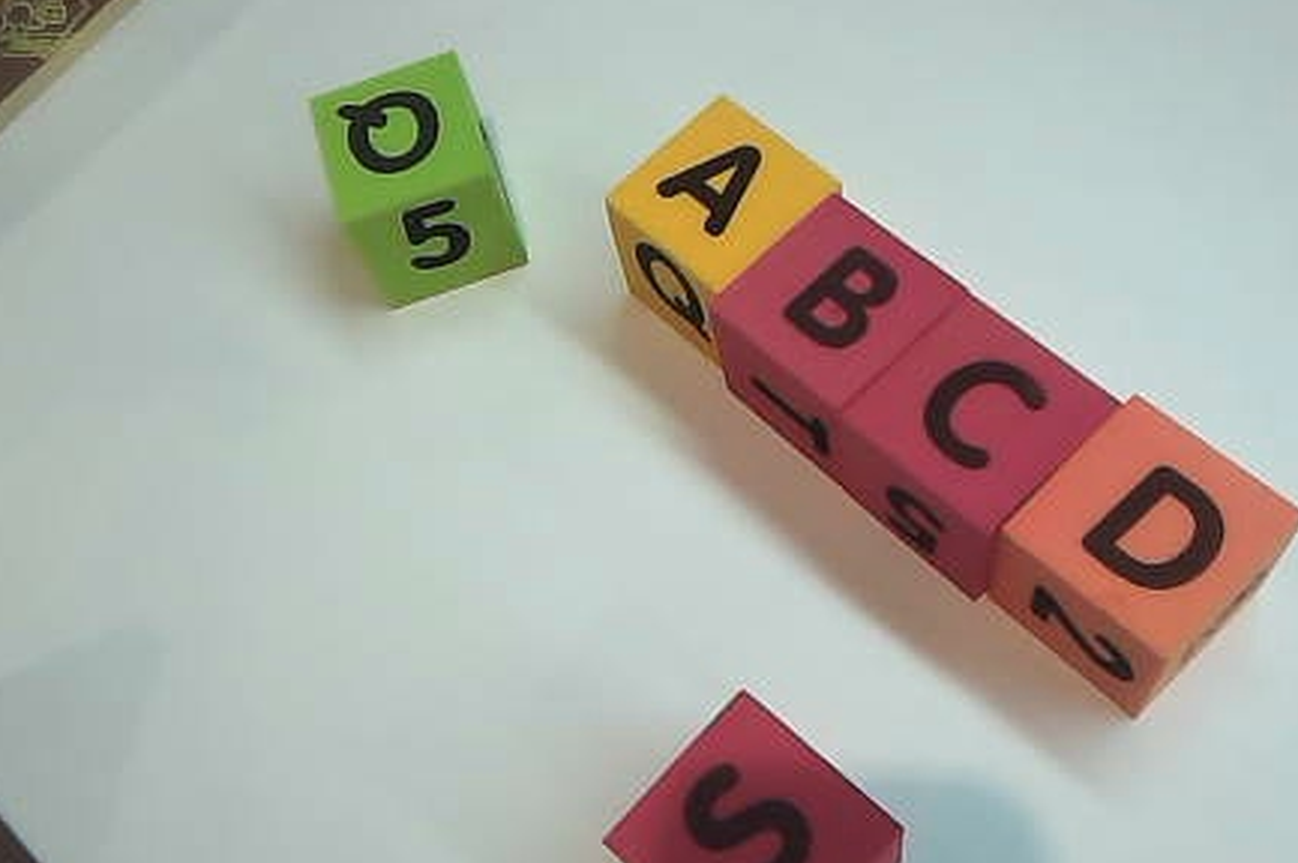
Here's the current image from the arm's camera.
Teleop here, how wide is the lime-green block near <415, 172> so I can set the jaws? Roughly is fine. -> 5 cm.
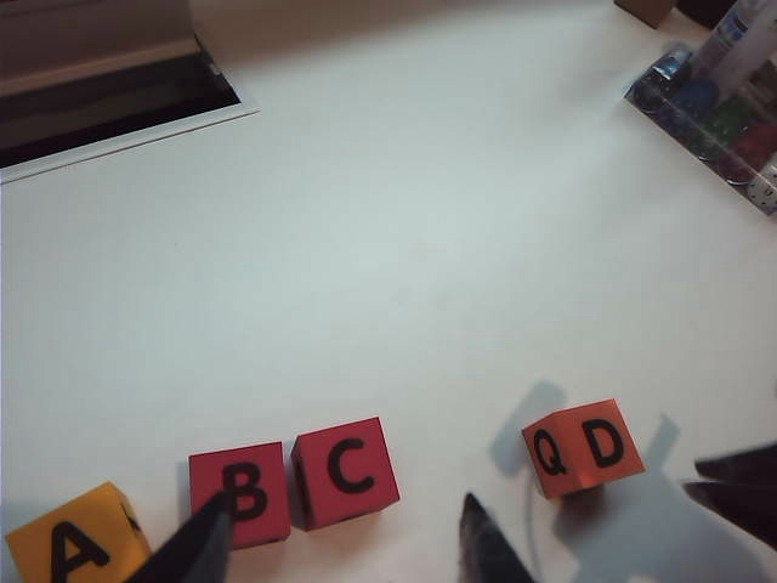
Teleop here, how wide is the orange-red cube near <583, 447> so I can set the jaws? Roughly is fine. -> 7 cm.
